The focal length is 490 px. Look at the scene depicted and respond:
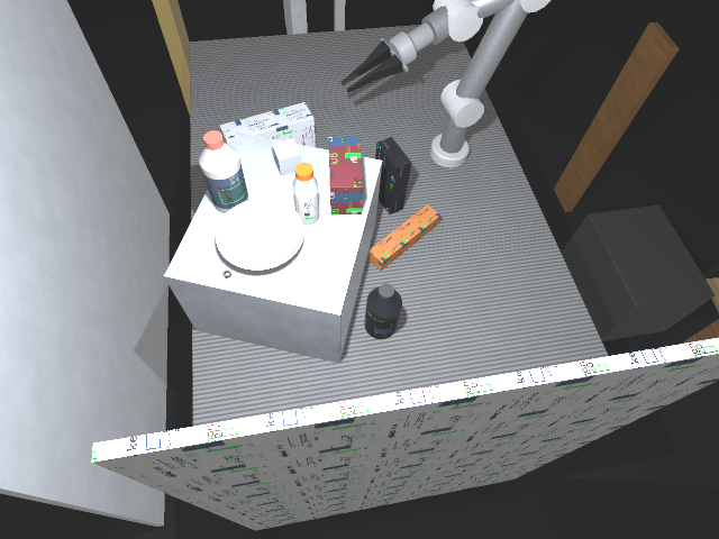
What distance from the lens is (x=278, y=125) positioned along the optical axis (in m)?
1.134

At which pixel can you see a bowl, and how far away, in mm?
[260,234], 891 mm

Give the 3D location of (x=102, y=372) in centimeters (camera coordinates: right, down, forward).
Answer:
(-66.7, 26.7, 127.9)

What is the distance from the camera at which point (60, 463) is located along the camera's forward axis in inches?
39.84

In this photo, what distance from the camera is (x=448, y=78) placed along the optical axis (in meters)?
1.491

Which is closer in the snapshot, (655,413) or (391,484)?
(391,484)

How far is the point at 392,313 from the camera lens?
3.123ft

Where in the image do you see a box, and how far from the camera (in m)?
[345, 175], 0.871 m

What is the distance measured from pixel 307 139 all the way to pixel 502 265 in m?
0.557

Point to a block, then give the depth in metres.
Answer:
[287, 156], 0.935 metres

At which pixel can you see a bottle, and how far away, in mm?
[382,311], 947 mm

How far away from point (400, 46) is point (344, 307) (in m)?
0.551

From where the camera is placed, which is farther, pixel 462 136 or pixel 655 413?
pixel 655 413

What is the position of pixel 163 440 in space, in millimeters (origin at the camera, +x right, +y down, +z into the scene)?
(-217, 190, 544)

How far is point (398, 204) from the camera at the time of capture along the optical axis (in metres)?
1.196

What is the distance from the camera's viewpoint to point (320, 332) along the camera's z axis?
89.9 cm

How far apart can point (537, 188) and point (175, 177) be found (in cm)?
173.7

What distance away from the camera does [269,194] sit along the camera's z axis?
943 mm

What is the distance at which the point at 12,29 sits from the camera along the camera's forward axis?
3.475ft

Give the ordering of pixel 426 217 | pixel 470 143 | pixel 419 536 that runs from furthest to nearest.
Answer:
1. pixel 419 536
2. pixel 470 143
3. pixel 426 217

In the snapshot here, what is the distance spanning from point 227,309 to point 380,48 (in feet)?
2.011
